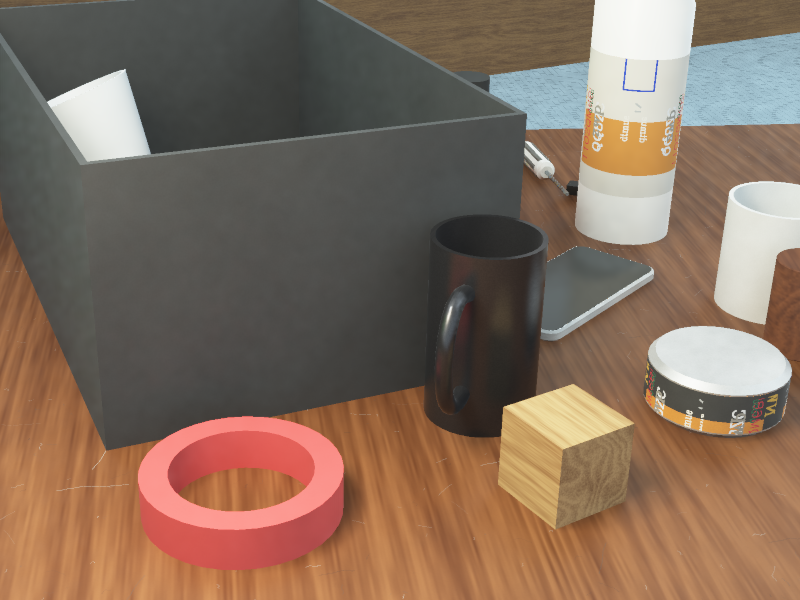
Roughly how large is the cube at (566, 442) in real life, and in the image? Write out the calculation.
Actual span ~ 7.9 cm
Edges: (561, 526), (571, 385)
Span in pixels = sqrt((571 - 561)**2 + (526 - 385)**2) = 141 px
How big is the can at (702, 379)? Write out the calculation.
Actual span ~ 8.3 cm
Edges: (646, 369), (787, 394)
Span in pixels = sqrt((787 - 646)**2 + (394 - 369)**2) = 143 px
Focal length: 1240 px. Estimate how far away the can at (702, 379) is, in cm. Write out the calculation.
Depth = focal length * actual span / span in pixels = 1240 * 8.3 / 143 = 72.0 cm
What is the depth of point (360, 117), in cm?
95.1
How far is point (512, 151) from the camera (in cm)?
73.4
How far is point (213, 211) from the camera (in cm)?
66.8
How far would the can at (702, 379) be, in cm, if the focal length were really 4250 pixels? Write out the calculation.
Depth = focal length * actual span / span in pixels = 4250 * 8.3 / 143 = 246.7 cm
